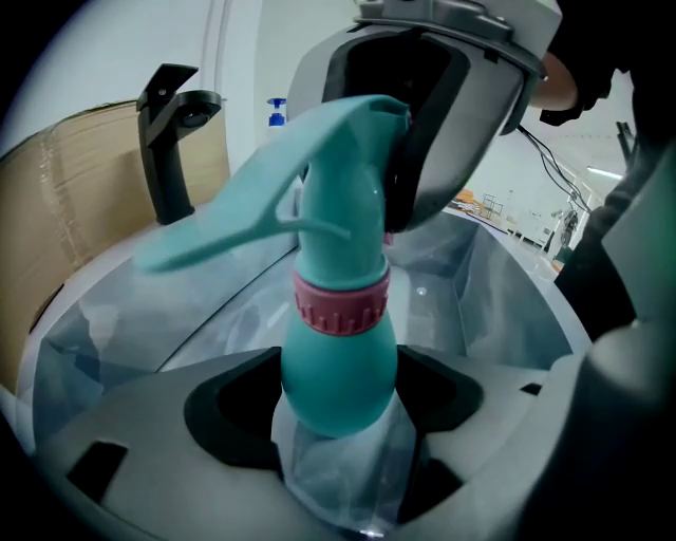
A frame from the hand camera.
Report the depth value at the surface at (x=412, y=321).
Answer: Approximately 213 millimeters.
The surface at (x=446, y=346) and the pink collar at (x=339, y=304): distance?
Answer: Approximately 213 millimeters.
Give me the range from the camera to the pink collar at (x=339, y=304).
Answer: Approximately 51 millimeters.
